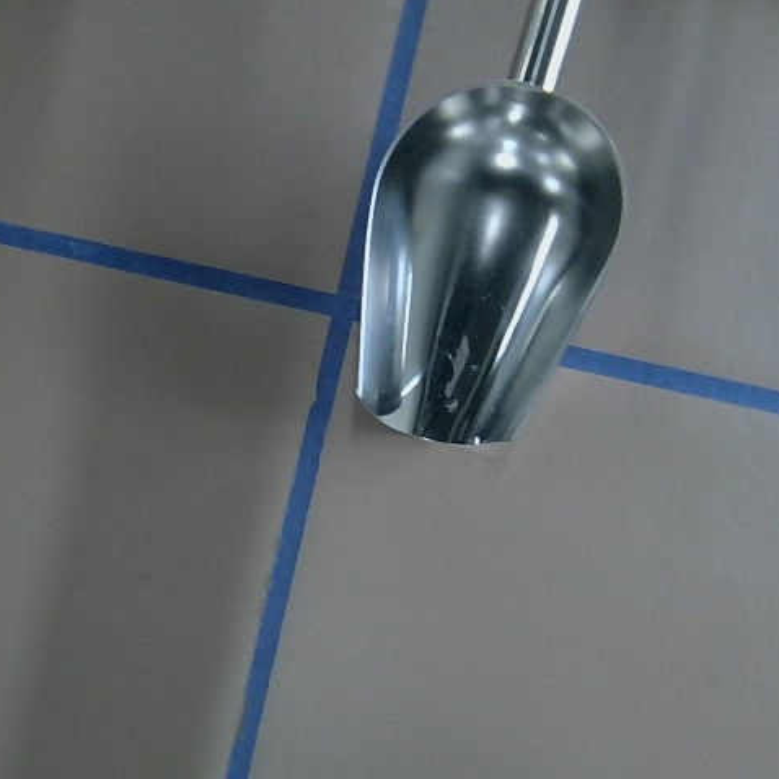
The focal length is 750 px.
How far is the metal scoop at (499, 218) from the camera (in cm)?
28.9
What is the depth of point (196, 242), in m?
0.338
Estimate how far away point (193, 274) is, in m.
0.338
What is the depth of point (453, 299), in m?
0.305
